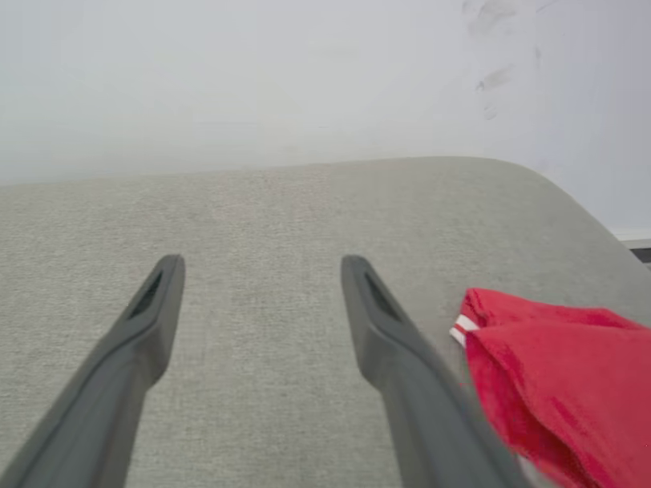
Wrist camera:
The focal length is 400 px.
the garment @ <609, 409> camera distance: 18 centimeters.
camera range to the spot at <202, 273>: 27 centimeters.
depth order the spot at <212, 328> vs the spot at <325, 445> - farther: The spot at <212, 328>.
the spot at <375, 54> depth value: 52 centimeters.
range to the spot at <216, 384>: 21 centimeters.
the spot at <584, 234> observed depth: 35 centimeters.
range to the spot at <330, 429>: 20 centimeters.
